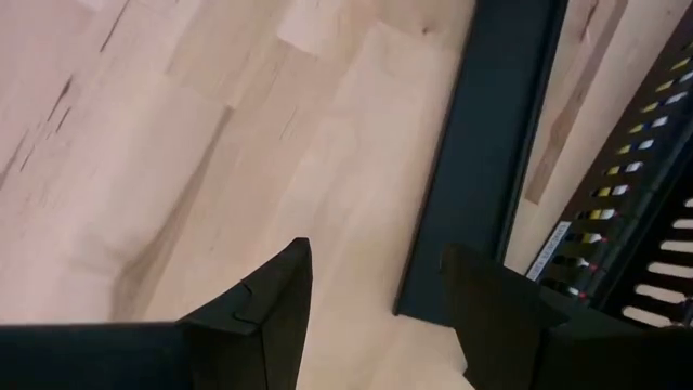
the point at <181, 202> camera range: 18.2 centimetres
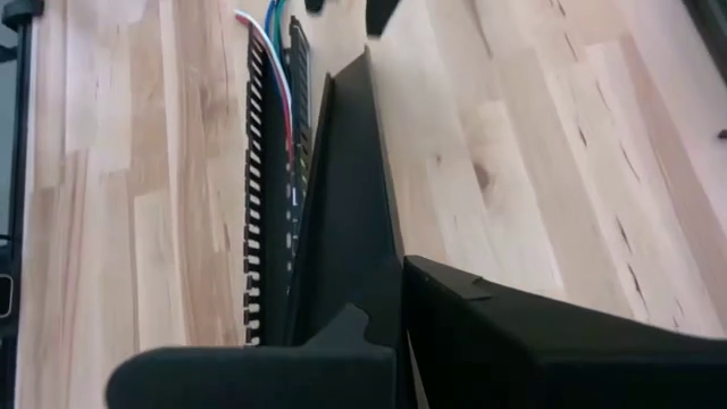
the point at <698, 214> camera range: 30.3 centimetres
